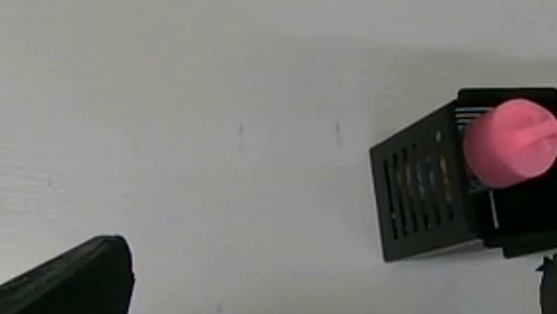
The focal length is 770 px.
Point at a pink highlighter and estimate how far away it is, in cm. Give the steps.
Pixel: (511, 145)
Edges: (500, 105), (525, 181)
Size in the image = √((525 - 500)² + (181 - 105)²) = 80 px
Real size ≈ 4.1 cm
Distance = focal length · real size / size in the image = 770 · 4.1 / 80 = 39.5 cm
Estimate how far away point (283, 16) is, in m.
0.49
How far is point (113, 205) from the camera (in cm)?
41.9
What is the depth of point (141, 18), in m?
0.45
